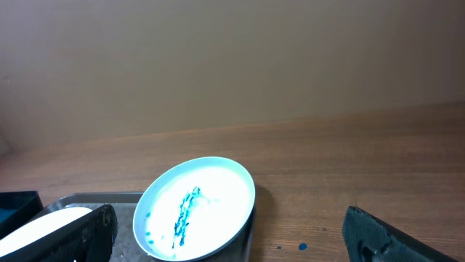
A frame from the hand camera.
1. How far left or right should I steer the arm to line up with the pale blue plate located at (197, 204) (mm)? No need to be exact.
left 53
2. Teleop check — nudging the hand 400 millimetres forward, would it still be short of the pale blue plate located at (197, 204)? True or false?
false
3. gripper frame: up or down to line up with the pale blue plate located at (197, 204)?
down
